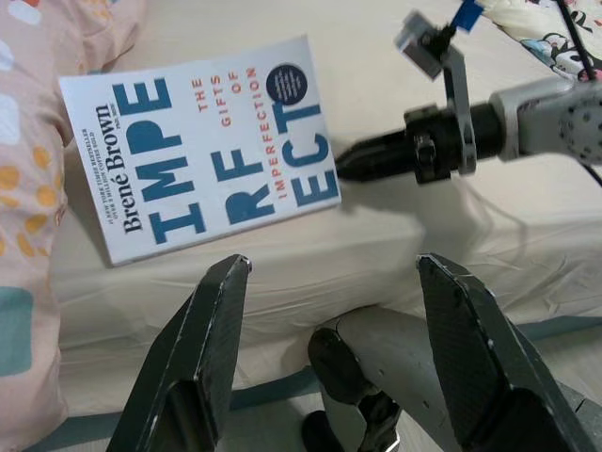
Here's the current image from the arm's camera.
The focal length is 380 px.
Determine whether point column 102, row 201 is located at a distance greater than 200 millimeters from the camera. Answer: Yes.
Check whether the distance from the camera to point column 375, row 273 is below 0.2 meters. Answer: No.
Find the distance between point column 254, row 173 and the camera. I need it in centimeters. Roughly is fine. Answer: 33 centimeters.
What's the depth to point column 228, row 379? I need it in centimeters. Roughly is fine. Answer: 9 centimeters.
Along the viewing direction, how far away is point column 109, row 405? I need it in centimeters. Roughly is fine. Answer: 36 centimeters.
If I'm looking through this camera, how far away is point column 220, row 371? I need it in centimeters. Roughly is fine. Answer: 8 centimeters.
